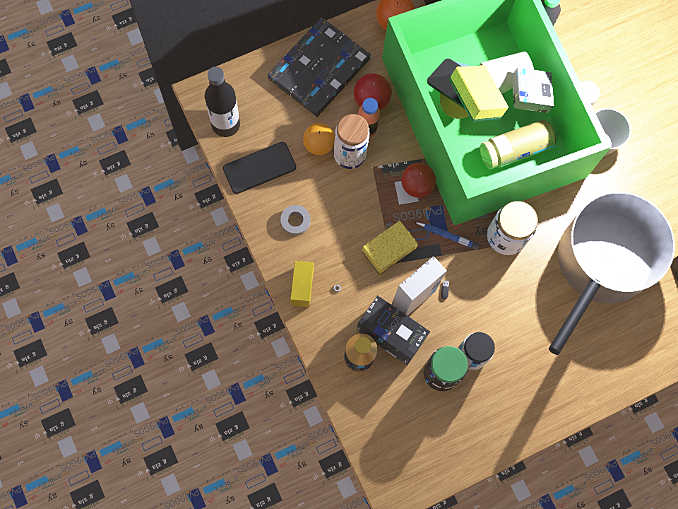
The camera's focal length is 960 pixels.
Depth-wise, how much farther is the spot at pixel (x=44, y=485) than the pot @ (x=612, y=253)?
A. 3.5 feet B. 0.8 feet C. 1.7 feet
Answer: C
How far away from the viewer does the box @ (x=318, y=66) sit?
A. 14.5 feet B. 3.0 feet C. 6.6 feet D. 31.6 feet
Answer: C
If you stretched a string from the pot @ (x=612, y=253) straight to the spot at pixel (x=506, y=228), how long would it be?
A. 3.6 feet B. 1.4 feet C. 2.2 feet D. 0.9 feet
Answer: D
